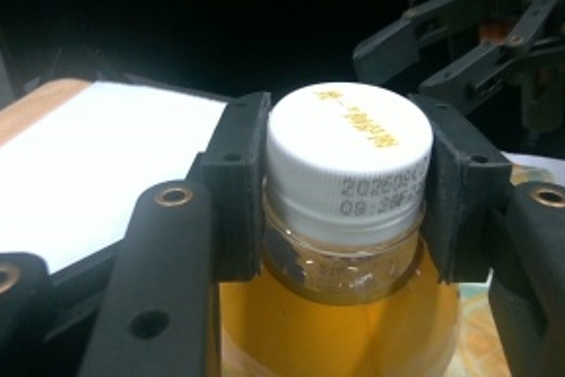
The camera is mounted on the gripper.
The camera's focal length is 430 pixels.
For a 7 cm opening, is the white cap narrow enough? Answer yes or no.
Yes

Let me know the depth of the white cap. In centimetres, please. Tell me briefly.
Around 8.6 cm.

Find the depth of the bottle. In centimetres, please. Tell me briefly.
I'd say 8.7 cm.

